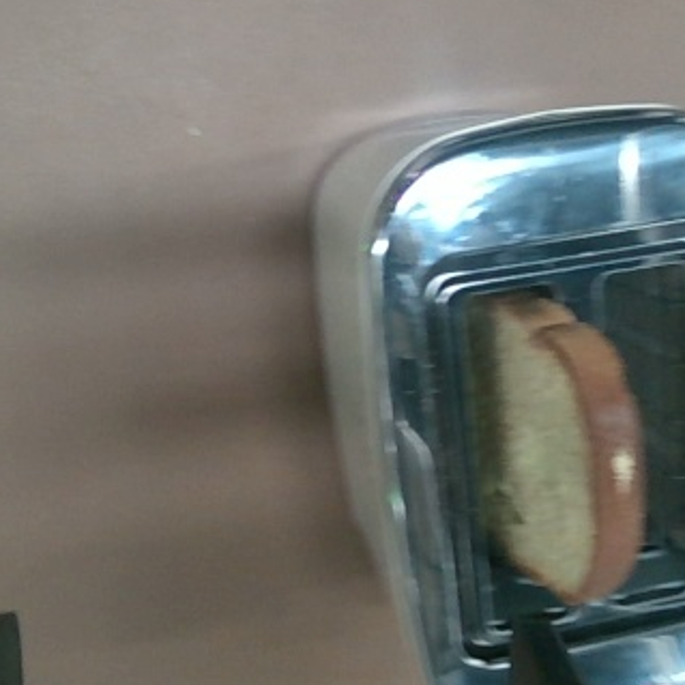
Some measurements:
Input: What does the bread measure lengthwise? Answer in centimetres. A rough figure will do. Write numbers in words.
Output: Eleven centimetres
